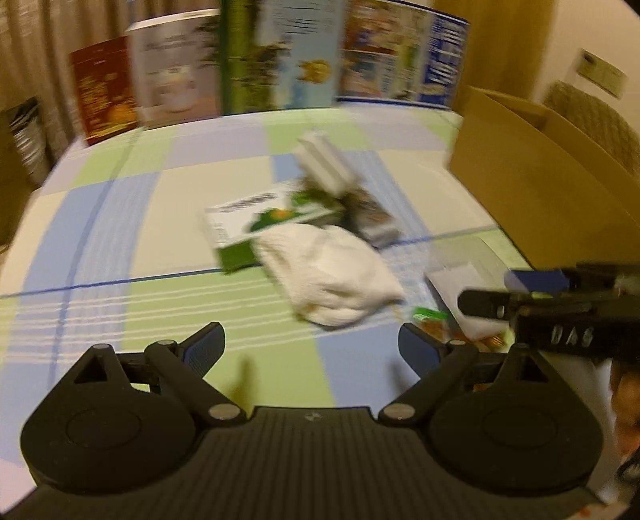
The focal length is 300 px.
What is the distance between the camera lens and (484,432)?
0.047 m

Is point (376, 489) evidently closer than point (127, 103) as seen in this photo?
Yes

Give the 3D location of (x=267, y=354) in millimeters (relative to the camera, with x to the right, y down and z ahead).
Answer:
(-31, 69, 196)

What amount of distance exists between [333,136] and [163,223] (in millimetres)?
267

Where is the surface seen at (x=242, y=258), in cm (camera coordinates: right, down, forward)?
(-5.6, 0.3, 23.5)

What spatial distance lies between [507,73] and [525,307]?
883mm

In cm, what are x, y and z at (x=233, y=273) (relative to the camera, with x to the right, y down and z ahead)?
(-6.5, 1.6, 24.0)

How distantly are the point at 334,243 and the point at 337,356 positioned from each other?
84 mm

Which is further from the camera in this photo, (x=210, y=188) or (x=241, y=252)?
(x=210, y=188)

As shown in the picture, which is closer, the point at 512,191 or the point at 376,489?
the point at 376,489

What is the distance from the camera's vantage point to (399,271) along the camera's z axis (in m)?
0.255

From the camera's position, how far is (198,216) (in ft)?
0.926

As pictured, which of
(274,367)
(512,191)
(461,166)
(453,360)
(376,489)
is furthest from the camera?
(461,166)

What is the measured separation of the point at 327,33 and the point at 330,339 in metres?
0.446

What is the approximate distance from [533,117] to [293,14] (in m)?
0.404

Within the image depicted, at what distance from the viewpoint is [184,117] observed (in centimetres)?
41.7

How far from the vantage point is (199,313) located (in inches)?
8.34

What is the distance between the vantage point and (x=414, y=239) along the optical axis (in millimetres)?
282

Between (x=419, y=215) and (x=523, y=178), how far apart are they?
0.128 metres

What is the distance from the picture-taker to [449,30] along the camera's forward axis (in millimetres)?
420

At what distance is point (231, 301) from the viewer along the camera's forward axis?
0.730 ft

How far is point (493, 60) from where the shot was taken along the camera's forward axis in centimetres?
58.1

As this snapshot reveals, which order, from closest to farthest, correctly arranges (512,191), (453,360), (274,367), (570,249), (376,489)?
1. (376,489)
2. (453,360)
3. (274,367)
4. (570,249)
5. (512,191)
